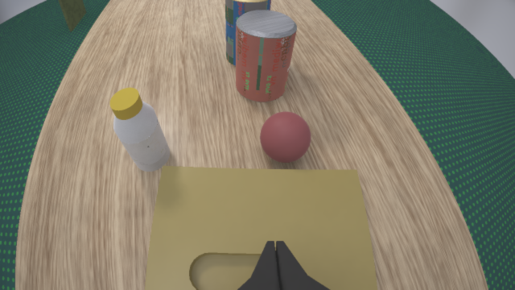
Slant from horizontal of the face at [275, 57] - 90°
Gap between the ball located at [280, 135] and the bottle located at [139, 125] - 107 mm
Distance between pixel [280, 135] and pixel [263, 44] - 104 mm
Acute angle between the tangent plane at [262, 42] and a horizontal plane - 90°
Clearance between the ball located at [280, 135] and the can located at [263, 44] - 51 mm
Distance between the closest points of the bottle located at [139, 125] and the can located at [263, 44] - 123 mm
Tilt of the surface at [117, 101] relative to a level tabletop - 0°
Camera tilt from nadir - 35°
